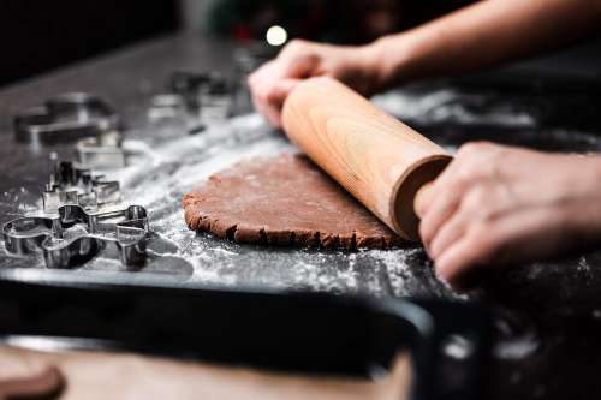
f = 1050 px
1. For my lab report, what is the width of the wooden rolling pin? [cm] Answer in a sentence.
To grasp the wooden rolling pin, the gripper must open about 7.1 centimetres.
2. how long the metal cookie cutter at (66,119) in real life
[cm] Answer in a sentence.
The true length of the metal cookie cutter at (66,119), not its pixel size, is 11.3 centimetres.
3. what length is the star-shaped cookie cutter at (78,187)
[cm] Answer in a sentence.
Measured end to end, the star-shaped cookie cutter at (78,187) is approximately 6.5 centimetres.
4. The star-shaped cookie cutter at (78,187) or the metal cookie cutter at (66,119): which one is farther away from the camera? Answer in a sentence.
Of the star-shaped cookie cutter at (78,187) and the metal cookie cutter at (66,119), the more distant from the viewpoint is the metal cookie cutter.
5. What depth would a depth sensor at the camera report for the wooden rolling pin? [cm] Answer in a sentence.
The camera sees the wooden rolling pin at a depth of 86.8 centimetres.
